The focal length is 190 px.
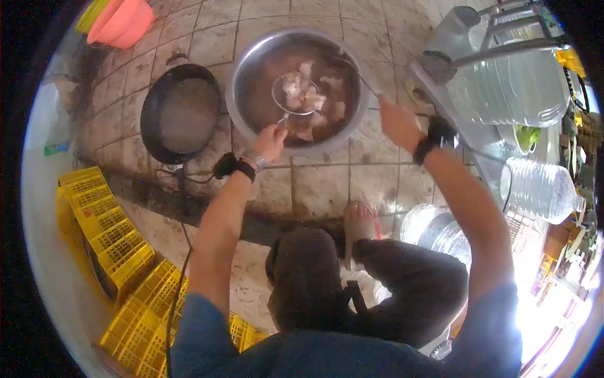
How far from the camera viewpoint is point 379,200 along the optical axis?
716 millimetres

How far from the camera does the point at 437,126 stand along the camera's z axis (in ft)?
0.993

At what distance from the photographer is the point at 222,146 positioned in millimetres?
584

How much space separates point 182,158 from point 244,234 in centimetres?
36.5

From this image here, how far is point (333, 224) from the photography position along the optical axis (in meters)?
0.717

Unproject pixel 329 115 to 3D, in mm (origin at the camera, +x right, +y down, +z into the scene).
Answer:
(41, -233, 574)

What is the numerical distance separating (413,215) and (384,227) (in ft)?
0.474

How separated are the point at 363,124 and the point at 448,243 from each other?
0.507 metres

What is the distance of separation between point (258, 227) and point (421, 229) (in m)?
0.655

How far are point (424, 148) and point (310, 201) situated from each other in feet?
1.491

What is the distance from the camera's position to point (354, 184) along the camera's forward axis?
2.261ft

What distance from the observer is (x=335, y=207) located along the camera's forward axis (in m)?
0.701

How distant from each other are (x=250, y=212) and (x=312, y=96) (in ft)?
1.451

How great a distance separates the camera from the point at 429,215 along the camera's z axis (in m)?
0.739

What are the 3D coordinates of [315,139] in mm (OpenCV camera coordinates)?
(-1, -161, 605)

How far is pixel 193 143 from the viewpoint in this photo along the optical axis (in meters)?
0.550

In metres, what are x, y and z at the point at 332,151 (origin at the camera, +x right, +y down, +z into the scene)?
(0.055, -0.128, 0.646)

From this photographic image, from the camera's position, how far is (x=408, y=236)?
0.715 m
